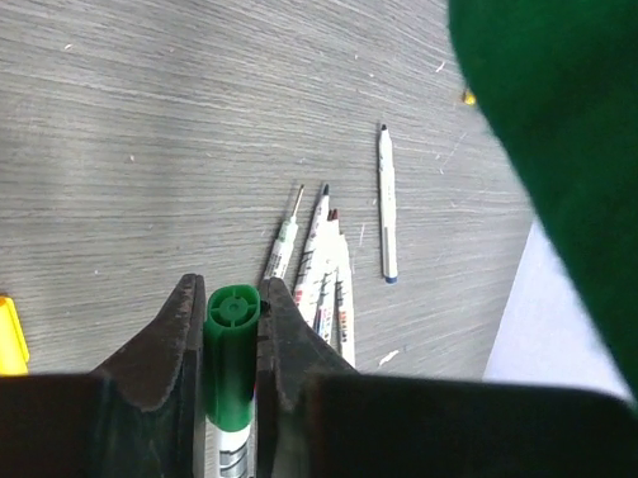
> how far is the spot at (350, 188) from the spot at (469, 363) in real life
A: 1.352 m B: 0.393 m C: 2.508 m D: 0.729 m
B
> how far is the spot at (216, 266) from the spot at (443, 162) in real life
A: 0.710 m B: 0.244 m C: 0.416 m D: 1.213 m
B
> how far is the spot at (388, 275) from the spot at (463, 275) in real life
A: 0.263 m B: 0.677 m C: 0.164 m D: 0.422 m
C
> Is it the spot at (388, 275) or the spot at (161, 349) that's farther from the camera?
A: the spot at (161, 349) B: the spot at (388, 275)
B
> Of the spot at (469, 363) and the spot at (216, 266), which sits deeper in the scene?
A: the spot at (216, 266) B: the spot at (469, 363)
B
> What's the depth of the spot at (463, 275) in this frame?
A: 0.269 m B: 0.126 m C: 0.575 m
C
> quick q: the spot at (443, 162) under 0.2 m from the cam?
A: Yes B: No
B
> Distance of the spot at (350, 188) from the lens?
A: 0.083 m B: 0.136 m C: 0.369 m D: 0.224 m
C
